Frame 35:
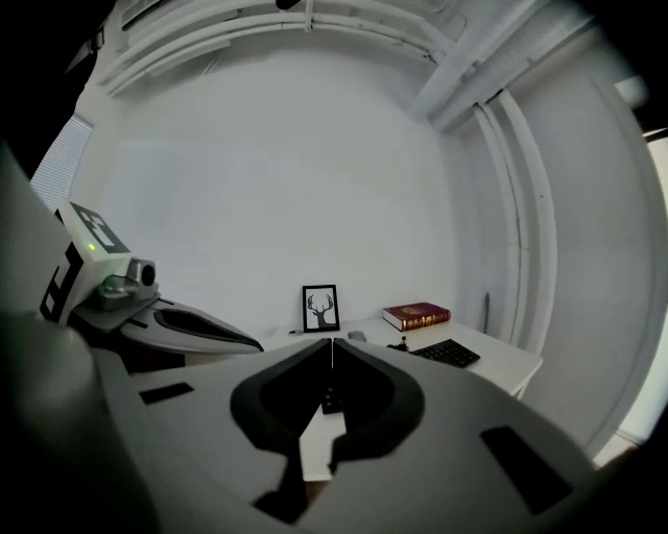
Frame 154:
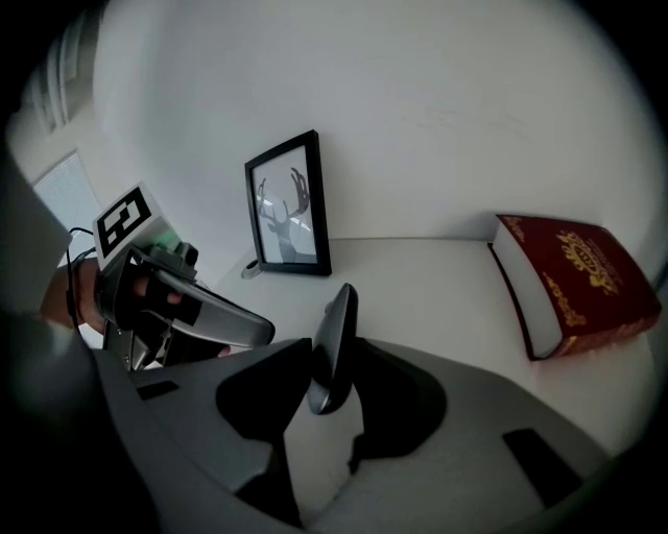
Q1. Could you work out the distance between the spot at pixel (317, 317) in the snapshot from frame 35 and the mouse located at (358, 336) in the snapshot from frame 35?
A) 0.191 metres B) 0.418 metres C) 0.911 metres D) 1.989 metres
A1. A

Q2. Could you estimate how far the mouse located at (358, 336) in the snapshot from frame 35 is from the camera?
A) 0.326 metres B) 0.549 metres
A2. B

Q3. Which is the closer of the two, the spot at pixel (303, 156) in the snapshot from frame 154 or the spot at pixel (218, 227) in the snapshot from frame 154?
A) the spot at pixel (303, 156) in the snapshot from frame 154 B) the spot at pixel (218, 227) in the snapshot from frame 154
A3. A

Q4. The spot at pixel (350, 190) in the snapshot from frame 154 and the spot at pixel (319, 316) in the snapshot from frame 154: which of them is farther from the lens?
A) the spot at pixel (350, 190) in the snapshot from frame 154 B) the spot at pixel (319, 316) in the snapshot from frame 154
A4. A

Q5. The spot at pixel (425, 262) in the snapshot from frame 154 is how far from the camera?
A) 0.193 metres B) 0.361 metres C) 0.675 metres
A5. A

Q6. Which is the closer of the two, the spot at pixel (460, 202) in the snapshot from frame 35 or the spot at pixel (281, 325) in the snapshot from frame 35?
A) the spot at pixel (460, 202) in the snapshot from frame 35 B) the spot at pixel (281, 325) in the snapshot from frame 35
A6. B

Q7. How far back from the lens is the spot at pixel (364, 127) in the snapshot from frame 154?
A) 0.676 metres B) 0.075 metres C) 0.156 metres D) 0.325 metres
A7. C

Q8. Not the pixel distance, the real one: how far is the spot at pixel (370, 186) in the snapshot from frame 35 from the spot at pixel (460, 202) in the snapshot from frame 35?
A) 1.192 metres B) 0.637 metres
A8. B

